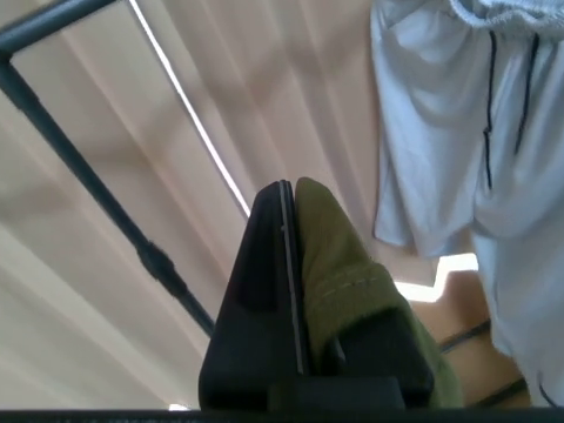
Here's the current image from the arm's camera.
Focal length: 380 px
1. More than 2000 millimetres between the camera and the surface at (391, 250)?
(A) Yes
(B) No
(B) No
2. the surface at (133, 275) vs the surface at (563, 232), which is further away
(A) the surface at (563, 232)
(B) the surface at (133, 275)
(B) the surface at (133, 275)
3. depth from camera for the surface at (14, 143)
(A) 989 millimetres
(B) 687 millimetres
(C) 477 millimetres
(B) 687 millimetres
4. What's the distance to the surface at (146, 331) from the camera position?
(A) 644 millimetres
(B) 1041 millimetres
(B) 1041 millimetres
